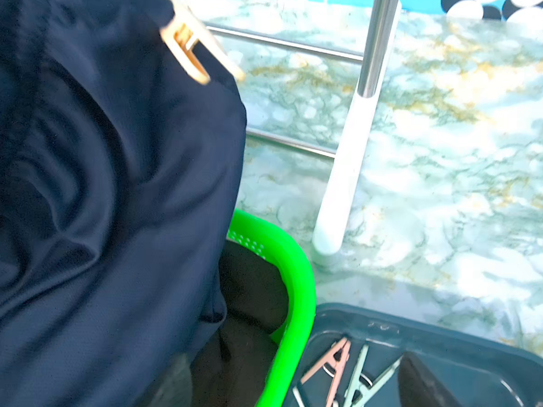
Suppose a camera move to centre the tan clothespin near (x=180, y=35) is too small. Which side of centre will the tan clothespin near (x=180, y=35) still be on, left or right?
left
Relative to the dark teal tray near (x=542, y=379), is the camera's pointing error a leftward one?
yes
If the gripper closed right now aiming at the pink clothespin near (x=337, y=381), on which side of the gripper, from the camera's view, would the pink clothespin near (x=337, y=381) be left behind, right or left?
right
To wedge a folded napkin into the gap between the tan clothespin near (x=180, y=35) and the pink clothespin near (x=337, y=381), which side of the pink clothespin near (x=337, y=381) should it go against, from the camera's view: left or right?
left
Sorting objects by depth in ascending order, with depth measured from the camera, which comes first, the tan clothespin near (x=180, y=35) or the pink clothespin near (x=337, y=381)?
the tan clothespin
